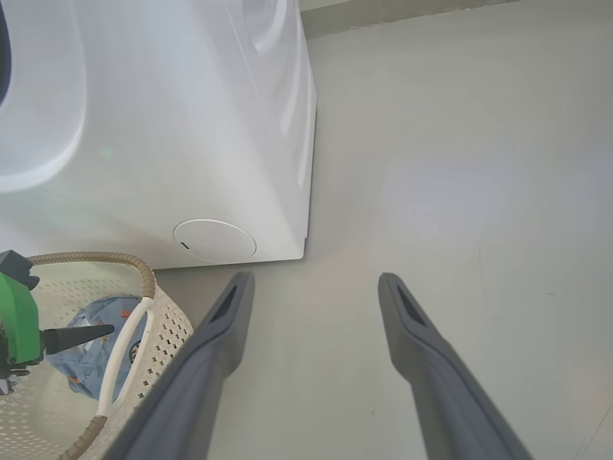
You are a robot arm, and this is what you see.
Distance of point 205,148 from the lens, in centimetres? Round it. Its depth is about 28cm.
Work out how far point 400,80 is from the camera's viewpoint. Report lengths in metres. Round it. 0.64m, roughly.
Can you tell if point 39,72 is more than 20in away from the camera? No.
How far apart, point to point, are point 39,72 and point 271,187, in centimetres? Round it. approx 21cm
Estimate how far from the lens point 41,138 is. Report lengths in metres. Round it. 0.30m.
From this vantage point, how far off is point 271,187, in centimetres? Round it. I'd say 32cm.
